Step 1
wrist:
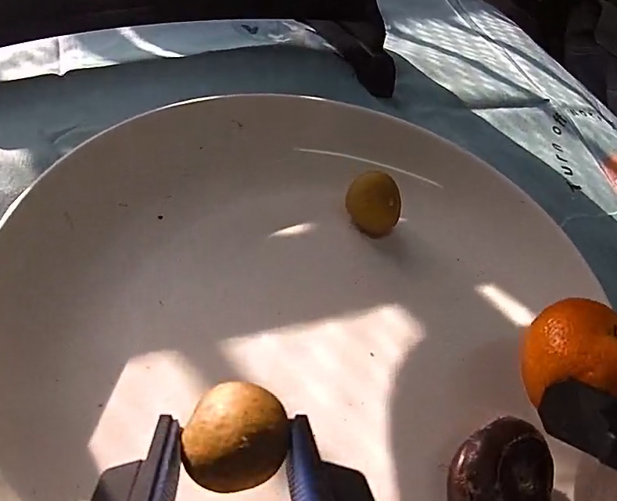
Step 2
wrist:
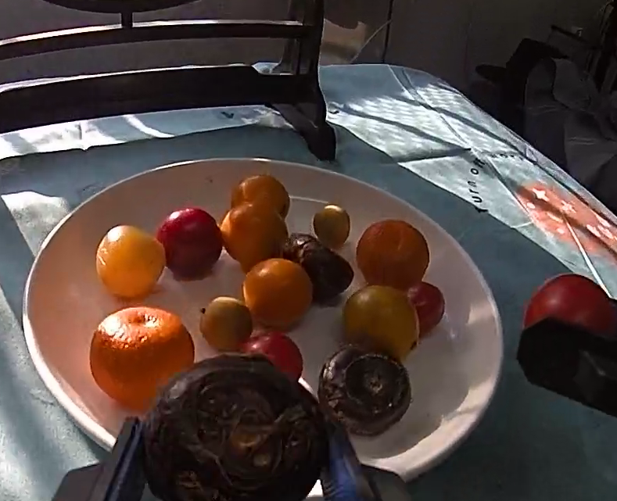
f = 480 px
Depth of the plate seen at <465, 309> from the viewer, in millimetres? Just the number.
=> 274
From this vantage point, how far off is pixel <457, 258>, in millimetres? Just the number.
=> 298
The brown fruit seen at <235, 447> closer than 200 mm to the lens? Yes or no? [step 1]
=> yes
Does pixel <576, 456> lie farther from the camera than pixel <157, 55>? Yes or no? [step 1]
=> no
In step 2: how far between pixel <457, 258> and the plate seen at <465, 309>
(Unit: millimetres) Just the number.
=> 38
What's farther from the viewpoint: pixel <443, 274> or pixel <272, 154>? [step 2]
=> pixel <272, 154>
